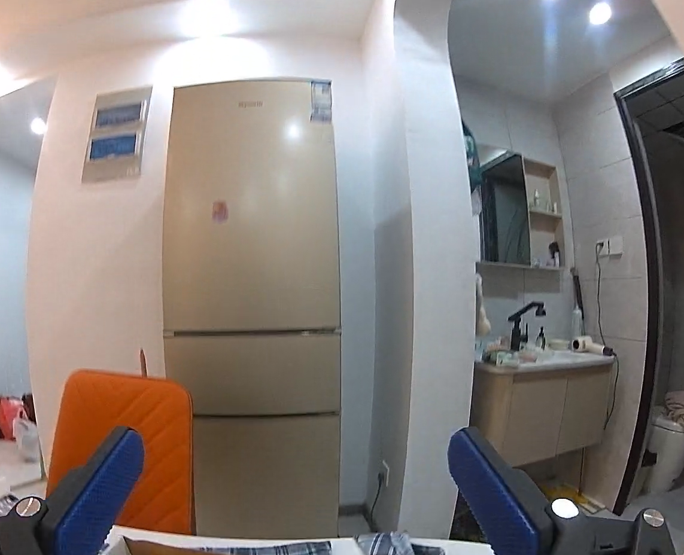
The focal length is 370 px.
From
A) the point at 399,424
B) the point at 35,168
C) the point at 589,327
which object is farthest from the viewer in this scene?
the point at 35,168

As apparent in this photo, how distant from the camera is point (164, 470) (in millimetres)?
513

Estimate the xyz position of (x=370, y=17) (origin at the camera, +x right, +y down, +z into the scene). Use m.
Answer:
(0.178, -1.265, 1.455)

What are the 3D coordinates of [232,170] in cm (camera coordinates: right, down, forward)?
(-31.1, -31.9, 101.4)

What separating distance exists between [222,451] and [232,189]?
770 mm

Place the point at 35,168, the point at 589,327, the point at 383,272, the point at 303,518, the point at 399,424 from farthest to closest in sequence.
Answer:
the point at 35,168 > the point at 589,327 > the point at 383,272 > the point at 399,424 > the point at 303,518

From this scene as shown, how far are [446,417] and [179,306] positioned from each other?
92.8 cm

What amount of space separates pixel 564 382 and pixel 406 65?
1.360 metres

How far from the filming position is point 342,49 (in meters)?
1.659

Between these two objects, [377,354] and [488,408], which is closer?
[488,408]

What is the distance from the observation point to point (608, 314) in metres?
1.519

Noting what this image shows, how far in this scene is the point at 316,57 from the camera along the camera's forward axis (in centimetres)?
163.0

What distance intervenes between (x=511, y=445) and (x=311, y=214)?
43.37 inches

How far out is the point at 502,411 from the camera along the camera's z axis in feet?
3.886

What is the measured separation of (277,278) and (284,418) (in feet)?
1.322

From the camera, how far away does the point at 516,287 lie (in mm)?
1708

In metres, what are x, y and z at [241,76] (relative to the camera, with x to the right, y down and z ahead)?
(-0.450, -0.996, 1.552)

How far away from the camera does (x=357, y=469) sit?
1530 millimetres

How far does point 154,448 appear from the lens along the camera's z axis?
0.529m

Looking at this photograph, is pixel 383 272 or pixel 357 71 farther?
pixel 357 71

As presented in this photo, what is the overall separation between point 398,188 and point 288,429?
2.959ft

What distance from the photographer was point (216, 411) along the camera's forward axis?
952mm
